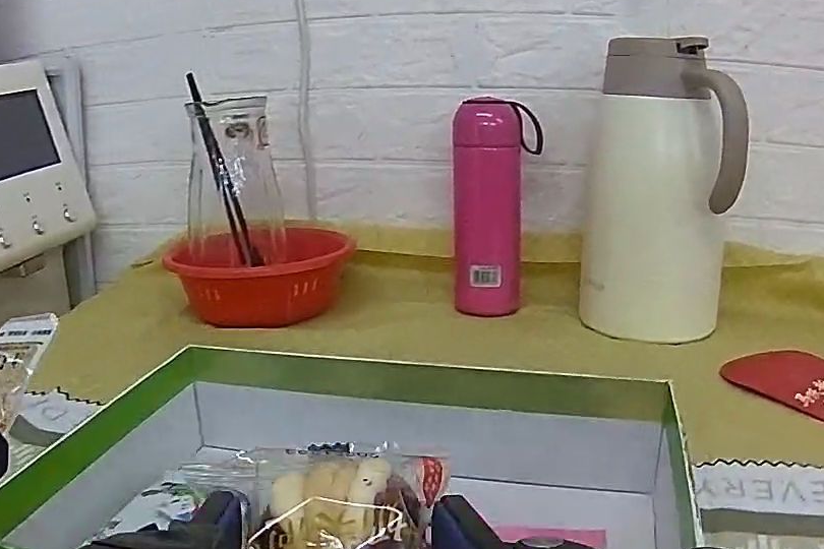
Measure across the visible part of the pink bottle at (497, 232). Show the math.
Physical size ≈ 20.2 cm
Edges: (497, 99), (497, 315)
Apparent size = 315 − 99 = 216 px
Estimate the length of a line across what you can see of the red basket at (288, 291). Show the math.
Physical size ≈ 14.9 cm
Edges: (184, 290), (342, 268)
Apparent size = √((342 − 184)² + (290 − 268)²) = 160 px
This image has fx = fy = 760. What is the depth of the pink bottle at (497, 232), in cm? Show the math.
Depth = focal length × physical size / apparent size = 760 × 20.2 / 216 = 71.1 cm
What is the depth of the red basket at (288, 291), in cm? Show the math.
Depth = focal length × physical size / apparent size = 760 × 14.9 / 160 = 70.8 cm
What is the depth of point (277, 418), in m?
0.448
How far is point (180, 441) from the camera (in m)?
0.448
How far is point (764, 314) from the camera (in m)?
0.654
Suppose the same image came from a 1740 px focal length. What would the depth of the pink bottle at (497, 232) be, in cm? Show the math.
Depth = focal length × physical size / apparent size = 1740 × 20.2 / 216 = 162.7 cm
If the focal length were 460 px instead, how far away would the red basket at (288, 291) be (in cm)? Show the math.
Depth = focal length × physical size / apparent size = 460 × 14.9 / 160 = 42.8 cm
